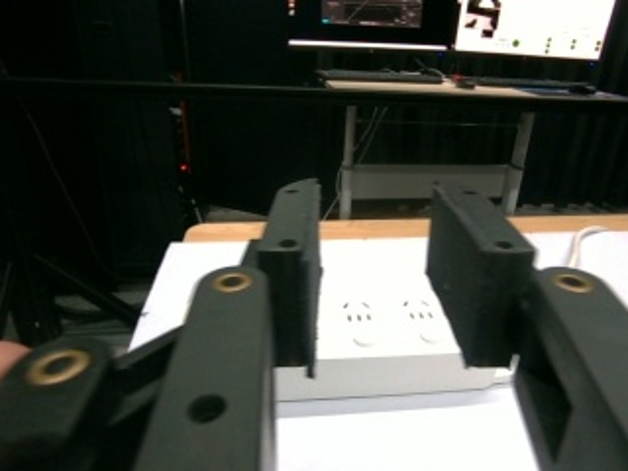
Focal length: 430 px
Q: Of the power strip at pixel column 381, row 340 and the surface at column 128, row 132, which sits deeper in the scene? Tell me briefly.
A: The surface at column 128, row 132 is the farther one.
Q: Of the surface at column 570, row 91 and the surface at column 595, row 179, which sits deeper in the scene? Tell me briefly.
A: The surface at column 595, row 179 is the farther one.
Q: Of the surface at column 387, row 28 and the surface at column 232, row 48, which sits deeper in the scene? Tell me briefly.
A: The surface at column 232, row 48 is the farther one.
